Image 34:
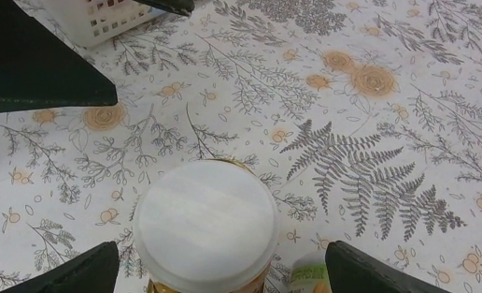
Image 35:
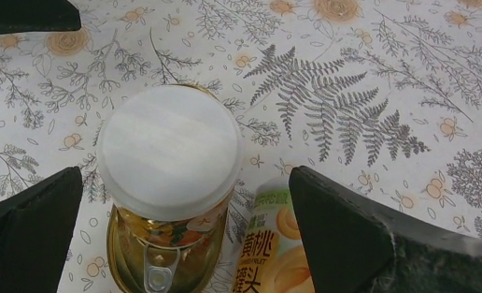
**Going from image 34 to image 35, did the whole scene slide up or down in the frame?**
up

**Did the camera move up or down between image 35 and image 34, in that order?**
up

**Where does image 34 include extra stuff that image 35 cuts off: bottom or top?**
top

